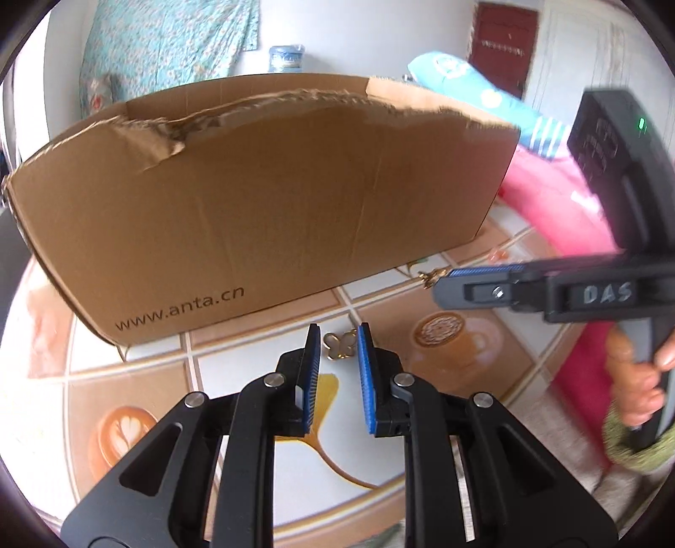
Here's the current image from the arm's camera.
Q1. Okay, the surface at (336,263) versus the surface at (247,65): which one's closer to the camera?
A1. The surface at (336,263)

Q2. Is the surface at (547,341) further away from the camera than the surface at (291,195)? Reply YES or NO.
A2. YES

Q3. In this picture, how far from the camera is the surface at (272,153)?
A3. Approx. 0.082 m

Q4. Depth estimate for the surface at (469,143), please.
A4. Approx. 0.126 m

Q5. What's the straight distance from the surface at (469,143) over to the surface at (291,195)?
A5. Approx. 0.109 m

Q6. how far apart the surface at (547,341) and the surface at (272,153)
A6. Approx. 0.211 m

